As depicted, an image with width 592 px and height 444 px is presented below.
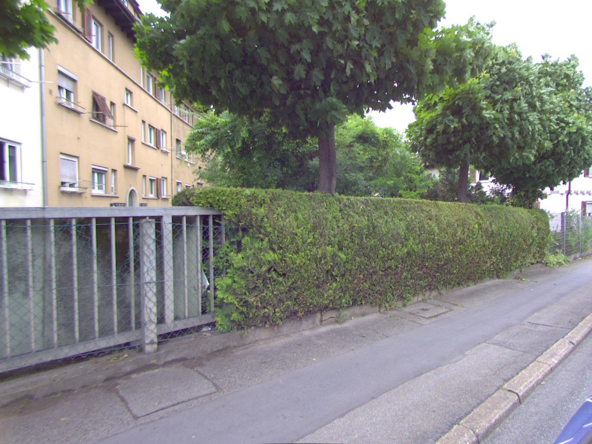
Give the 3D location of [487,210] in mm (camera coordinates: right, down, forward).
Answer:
(3880, -226, 7373)

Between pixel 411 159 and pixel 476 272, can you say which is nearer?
pixel 476 272

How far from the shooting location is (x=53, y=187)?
41.4 ft

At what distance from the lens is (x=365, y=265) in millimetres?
4848

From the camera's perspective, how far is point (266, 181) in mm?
13081

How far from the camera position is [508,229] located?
7.93 meters

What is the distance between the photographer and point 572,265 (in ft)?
36.5

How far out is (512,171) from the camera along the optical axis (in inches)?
415

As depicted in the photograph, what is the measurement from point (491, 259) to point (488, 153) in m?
2.14

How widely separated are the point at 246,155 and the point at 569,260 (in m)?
11.6

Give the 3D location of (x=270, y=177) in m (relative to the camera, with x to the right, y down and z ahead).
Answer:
(-0.87, -1.47, 12.49)

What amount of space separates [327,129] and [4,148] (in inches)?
409

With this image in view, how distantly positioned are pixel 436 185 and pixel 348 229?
375 inches

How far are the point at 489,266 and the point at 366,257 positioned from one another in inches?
171

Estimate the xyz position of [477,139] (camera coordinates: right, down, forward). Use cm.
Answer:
(360, -157, 718)

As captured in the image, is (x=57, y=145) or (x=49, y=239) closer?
(x=49, y=239)

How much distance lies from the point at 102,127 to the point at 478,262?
1558 cm

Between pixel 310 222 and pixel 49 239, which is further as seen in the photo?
pixel 310 222

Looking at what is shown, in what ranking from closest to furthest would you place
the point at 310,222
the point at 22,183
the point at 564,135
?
the point at 310,222, the point at 564,135, the point at 22,183

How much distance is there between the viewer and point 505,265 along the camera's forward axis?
27.3ft

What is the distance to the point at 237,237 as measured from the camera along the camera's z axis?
378 cm

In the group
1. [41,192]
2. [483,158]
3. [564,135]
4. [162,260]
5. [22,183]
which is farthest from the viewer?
[41,192]

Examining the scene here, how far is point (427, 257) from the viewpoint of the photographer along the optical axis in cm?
589
